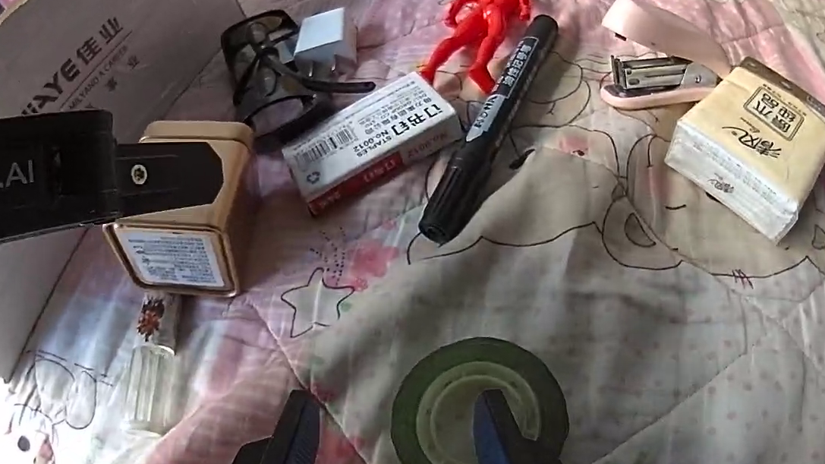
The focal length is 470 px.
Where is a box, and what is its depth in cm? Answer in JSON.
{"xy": [399, 123], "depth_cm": 17.7}
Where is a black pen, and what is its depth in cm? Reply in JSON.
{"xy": [455, 202], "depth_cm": 16.0}
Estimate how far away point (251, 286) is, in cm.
17.6
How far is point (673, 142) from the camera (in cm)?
14.4
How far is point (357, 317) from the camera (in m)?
0.151
